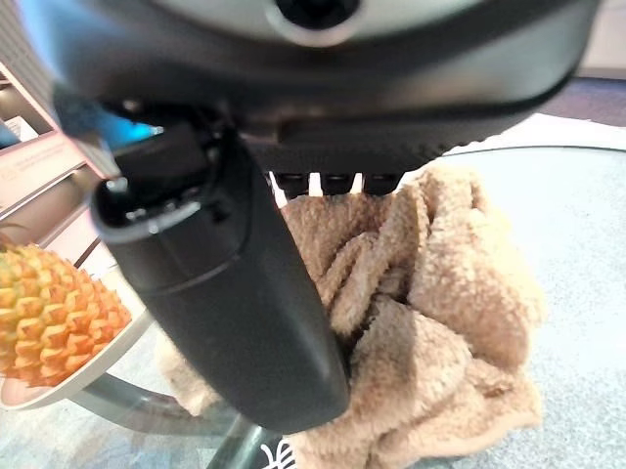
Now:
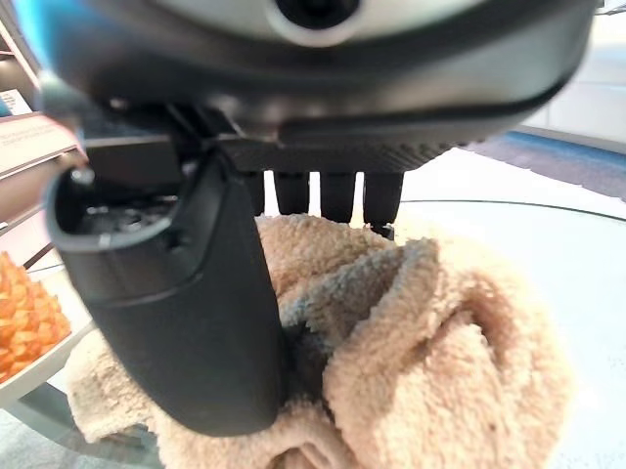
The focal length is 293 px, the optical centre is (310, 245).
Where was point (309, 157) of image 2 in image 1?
on the gripper
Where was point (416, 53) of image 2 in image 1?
on the gripper
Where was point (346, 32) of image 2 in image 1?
on the gripper
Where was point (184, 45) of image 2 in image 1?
on the gripper
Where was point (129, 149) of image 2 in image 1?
moved
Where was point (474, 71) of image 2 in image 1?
on the gripper
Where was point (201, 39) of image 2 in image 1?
on the gripper
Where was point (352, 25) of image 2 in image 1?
on the gripper
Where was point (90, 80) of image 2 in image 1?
on the gripper
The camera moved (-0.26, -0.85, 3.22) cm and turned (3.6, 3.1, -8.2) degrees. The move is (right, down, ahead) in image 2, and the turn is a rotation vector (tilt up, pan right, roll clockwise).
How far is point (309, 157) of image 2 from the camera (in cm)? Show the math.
Same point in image 1: it moves with the camera, so can't triangulate
Depth ≈ 7.5 cm
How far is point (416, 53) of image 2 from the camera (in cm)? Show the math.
Same point in image 1: it moves with the camera, so can't triangulate
Depth ≈ 4.3 cm
